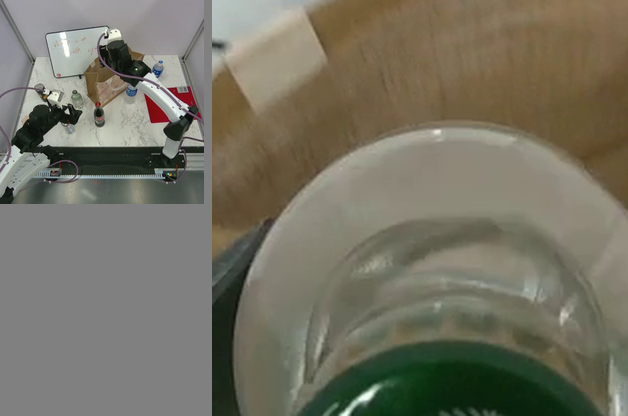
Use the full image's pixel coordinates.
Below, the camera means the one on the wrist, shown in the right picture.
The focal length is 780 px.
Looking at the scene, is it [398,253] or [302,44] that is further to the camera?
[302,44]

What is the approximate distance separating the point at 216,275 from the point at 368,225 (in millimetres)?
24

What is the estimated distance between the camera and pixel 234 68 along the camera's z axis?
0.296m

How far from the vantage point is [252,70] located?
11.85 inches

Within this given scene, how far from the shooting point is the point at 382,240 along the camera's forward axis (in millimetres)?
114

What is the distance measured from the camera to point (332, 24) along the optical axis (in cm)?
31.0

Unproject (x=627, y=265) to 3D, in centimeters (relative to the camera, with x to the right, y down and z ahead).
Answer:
(3.0, 0.8, 11.4)

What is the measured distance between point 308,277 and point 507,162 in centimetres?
3.4

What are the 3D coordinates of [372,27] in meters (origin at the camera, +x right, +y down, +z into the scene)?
(-0.020, -0.078, 0.331)

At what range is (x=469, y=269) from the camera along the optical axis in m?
0.107

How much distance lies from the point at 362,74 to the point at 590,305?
264mm

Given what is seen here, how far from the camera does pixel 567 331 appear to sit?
0.101 metres

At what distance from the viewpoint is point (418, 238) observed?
0.113 m

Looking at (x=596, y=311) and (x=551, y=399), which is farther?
(x=596, y=311)

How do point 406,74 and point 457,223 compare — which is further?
point 406,74

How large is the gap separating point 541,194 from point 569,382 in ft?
0.128

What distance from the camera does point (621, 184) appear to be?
531 mm
